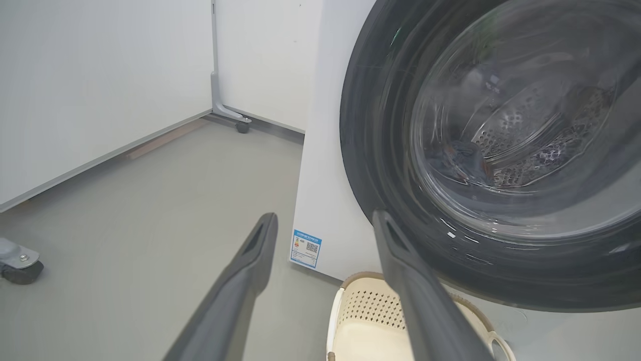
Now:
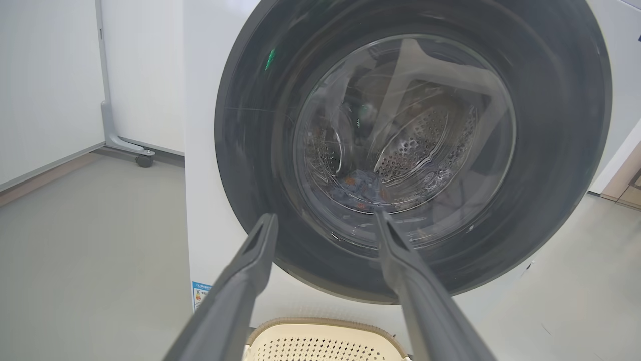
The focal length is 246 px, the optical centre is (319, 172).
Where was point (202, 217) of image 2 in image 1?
[313, 170]
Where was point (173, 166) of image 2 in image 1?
[265, 134]
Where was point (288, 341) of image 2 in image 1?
[373, 294]
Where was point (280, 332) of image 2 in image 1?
[368, 285]
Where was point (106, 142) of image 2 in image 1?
[213, 109]
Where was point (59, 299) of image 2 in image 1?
[187, 230]
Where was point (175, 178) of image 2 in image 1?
[268, 144]
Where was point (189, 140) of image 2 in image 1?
[314, 99]
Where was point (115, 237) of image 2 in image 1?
[225, 187]
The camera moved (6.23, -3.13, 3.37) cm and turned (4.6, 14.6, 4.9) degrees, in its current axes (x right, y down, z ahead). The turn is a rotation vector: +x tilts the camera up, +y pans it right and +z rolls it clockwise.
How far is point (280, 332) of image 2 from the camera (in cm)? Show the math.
In image 1: (368, 285)
Lens distortion: small
Corrected for the turn = (368, 285) rotated by (-4.6, -14.6, -4.9) degrees = (316, 305)
Parallax in x = 316 − 280 = 36 px
Pixels from centre = 316 − 319 = -3 px
Depth = (focal length × move right − pixels from centre × move ahead) / parallax = (246 × 6.23 − (-3) × 3.37) / 36 = (1532.58 − (-10.11)) / 36 = 1542.69 / 36 = 42.9 cm
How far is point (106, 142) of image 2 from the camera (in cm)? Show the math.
In image 1: (213, 109)
Lens distortion: too large to triangulate
Estimated depth ≈ 92.7 cm
